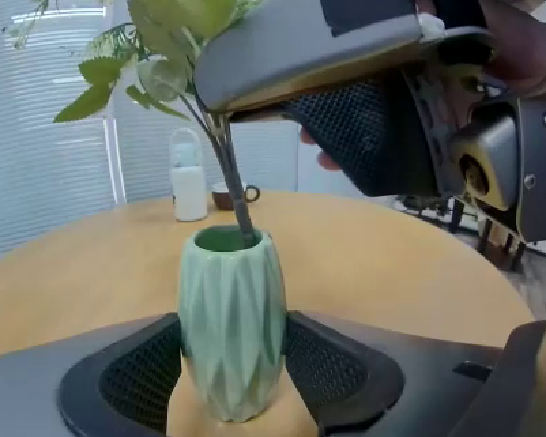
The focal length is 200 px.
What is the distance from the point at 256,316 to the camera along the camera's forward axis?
0.239 feet

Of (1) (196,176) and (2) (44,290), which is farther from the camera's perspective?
(1) (196,176)

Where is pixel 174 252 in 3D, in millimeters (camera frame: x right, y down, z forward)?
(-161, 58, 313)

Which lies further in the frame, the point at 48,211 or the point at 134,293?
the point at 48,211

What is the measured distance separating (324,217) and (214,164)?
2.119ft

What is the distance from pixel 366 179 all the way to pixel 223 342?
9.8cm

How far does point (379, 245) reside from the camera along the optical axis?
1.168 ft

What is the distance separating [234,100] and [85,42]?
99.2 centimetres

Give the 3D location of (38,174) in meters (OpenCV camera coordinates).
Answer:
(-0.840, -0.162, 0.444)

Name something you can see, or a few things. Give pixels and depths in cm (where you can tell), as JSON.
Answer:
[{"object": "dark stem", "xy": [230, 181]}, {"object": "ribbed pale green vase", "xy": [233, 324], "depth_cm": 7.0}]

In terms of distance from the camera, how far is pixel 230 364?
0.239 feet

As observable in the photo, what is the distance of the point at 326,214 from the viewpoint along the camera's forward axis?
526 mm

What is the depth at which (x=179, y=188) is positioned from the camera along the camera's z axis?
0.425 meters

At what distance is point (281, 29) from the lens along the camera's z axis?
45mm

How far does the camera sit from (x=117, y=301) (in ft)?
0.617

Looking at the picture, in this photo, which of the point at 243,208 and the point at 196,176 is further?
the point at 196,176

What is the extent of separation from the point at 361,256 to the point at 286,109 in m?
0.291

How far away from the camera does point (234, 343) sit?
2.81 inches
